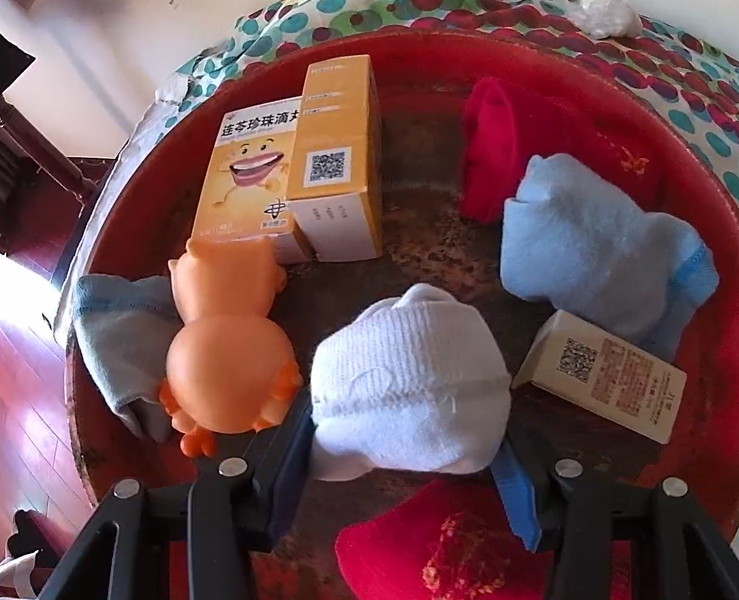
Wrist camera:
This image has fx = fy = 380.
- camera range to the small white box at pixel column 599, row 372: 0.109 meters
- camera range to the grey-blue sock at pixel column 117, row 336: 0.127 meters
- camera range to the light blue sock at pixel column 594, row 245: 0.104 meters
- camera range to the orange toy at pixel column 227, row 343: 0.122 meters
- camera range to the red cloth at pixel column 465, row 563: 0.081 meters
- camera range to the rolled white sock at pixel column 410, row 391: 0.080 meters
